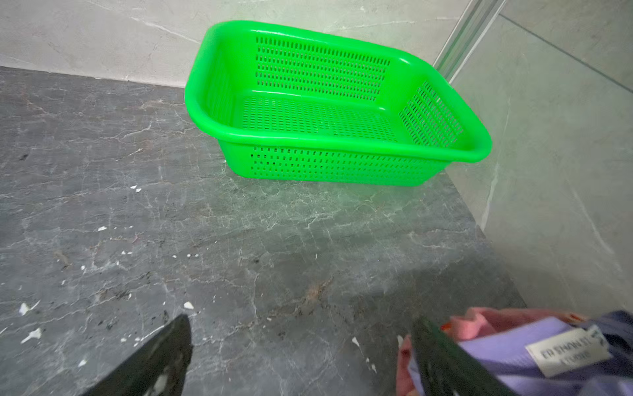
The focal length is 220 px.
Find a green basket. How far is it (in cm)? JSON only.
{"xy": [315, 106], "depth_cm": 41.6}
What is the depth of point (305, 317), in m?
0.216
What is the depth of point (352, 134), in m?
0.388
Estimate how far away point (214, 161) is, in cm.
30.4
